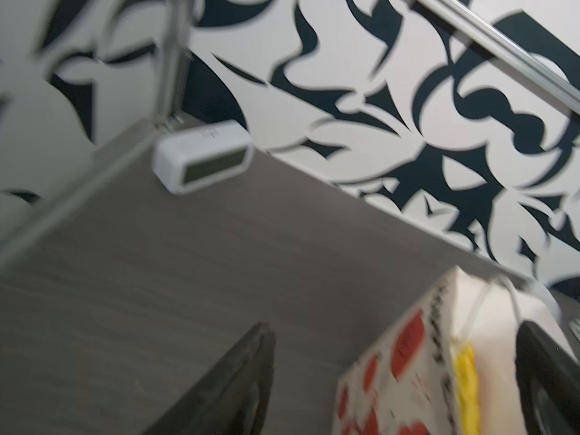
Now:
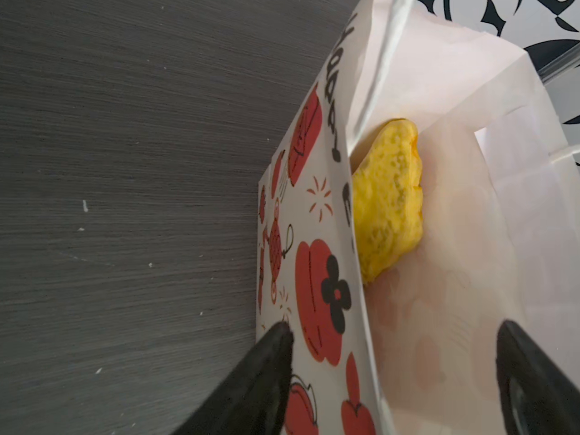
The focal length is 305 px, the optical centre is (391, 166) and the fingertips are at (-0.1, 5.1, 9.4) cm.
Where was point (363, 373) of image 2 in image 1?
out of view
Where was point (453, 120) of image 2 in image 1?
[500, 346]
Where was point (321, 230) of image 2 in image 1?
[421, 415]
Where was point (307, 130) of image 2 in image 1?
[410, 342]
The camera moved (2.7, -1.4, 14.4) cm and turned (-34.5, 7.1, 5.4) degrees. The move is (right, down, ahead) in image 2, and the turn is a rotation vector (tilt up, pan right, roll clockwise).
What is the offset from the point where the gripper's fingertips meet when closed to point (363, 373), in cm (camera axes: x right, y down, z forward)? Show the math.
Match in image 1: out of view, so can't triangulate
Estimated depth ≈ 12.0 cm
Right of the camera ≈ -1.1 cm
Down from the camera ≈ 7.7 cm
Offset = (right, down, depth) - fingertips = (-1.1, 7.7, 12.0) - (-0.1, 5.1, 9.4) = (-1.0, 2.6, 2.6) cm
Between the fingers? no
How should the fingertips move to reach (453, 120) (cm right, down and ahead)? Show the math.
Match in image 1: (500, 346)
Lens distortion: small, but non-square pixels can throw off triangulation
Estimated depth ≈ 24.1 cm
Right of the camera = (x - centre x) * depth / focal length = (453 - 391) * 24.1 / 305 = 4.9 cm
Down from the camera = (y - centre y) * depth / focal length = (120 - 166) * 24.1 / 305 = -3.6 cm
Offset = (right, down, depth) - fingertips = (4.9, -3.6, 24.1) - (-0.1, 5.1, 9.4) = (5.0, -8.7, 14.7) cm
Between the fingers? no
